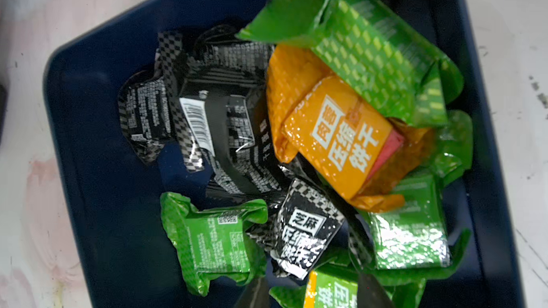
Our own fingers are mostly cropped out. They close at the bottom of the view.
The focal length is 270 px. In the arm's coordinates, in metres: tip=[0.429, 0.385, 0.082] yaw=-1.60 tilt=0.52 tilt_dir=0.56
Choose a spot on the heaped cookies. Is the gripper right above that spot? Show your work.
Heaped cookies: pixel (336, 136)
Going straight down, the gripper lands at: (338, 240)
Gap right in the image ~ 0.006 m
Gap up in the image ~ 0.051 m
Image right, in the arm's axes = (cos(yaw), sin(yaw)) = (cos(-1.60), sin(-1.60)) = (-0.029, -1.000)
Image up, in the arm's axes = (-sin(yaw), cos(yaw)) = (1.000, -0.029)
Move = gap right * image right + gap up * image up = 0.006 * (-0.029, -1.000) + 0.051 * (1.000, -0.029) = (0.051, -0.007) m
Target = tip + move = (0.429, 0.385) + (0.051, -0.007) = (0.480, 0.378) m
Length of the move = sqrt(0.051**2 + (-0.007)**2) = 0.051 m
Lined up (within 0.02 m)? 0.051 >= 0.02, so no
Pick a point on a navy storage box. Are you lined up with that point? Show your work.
Navy storage box: pixel (97, 194)
Going straight down, the gripper lands at: (338, 240)
Gap right in the image ~ -0.124 m
Gap up in the image ~ 0.020 m
Image right, in the arm's axes = (cos(yaw), sin(yaw)) = (cos(-1.60), sin(-1.60)) = (-0.029, -1.000)
Image up, in the arm's axes = (-sin(yaw), cos(yaw)) = (1.000, -0.029)
Move = gap right * image right + gap up * image up = -0.124 * (-0.029, -1.000) + 0.020 * (1.000, -0.029) = (0.024, 0.123) m
Target = tip + move = (0.429, 0.385) + (0.024, 0.123) = (0.453, 0.508) m
Length of the move = sqrt(0.024**2 + 0.123**2) = 0.125 m
Lined up (within 0.02 m)? 0.125 >= 0.02, so no
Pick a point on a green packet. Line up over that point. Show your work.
Green packet: pixel (330, 307)
Going straight down, the gripper lands at: (338, 240)
Gap right in the image ~ -0.001 m
Gap up in the image ~ -0.028 m
Image right, in the arm's axes = (cos(yaw), sin(yaw)) = (cos(-1.60), sin(-1.60)) = (-0.029, -1.000)
Image up, in the arm's axes = (-sin(yaw), cos(yaw)) = (1.000, -0.029)
Move = gap right * image right + gap up * image up = -0.001 * (-0.029, -1.000) + (-0.028) * (1.000, -0.029) = (-0.028, 0.002) m
Target = tip + move = (0.429, 0.385) + (-0.028, 0.002) = (0.401, 0.387) m
Length of the move = sqrt((-0.028)**2 + 0.002**2) = 0.028 m
Lined up before the move (within 0.02 m)? 0.028 >= 0.02, so no
